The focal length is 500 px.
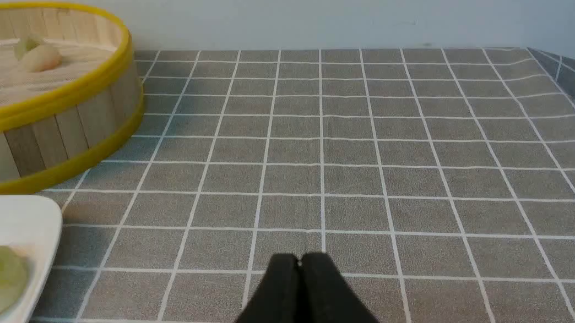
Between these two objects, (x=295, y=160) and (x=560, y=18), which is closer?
(x=295, y=160)

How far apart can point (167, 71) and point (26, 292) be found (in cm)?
31.1

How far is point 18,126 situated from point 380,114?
297mm

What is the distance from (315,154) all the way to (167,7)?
27.6 centimetres

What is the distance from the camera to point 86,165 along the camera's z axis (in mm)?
400

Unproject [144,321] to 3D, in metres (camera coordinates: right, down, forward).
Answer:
(-0.080, 0.089, 0.278)

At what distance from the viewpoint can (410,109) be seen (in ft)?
1.53

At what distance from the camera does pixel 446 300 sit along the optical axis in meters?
0.28

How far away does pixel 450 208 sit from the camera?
0.35m

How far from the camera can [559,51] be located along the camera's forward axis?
0.57 metres

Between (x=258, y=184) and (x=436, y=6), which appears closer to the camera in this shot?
(x=258, y=184)

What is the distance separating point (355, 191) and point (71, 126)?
0.725 feet

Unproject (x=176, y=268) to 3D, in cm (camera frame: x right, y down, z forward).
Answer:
(-6.9, 6.6, 30.9)

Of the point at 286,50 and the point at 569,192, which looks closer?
the point at 569,192

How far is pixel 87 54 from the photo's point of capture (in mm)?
499

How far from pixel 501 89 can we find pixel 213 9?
0.32 meters

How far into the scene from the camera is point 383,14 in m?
0.56

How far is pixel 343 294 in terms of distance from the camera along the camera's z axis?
9.3 cm

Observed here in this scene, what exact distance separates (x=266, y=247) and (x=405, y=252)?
8.8 cm

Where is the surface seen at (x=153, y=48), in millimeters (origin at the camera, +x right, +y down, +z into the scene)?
(-159, -135, 593)

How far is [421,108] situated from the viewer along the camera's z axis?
46.8cm

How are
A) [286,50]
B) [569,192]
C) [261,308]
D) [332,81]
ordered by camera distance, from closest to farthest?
[261,308] → [569,192] → [332,81] → [286,50]

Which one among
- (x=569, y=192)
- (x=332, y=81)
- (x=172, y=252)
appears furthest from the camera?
(x=332, y=81)
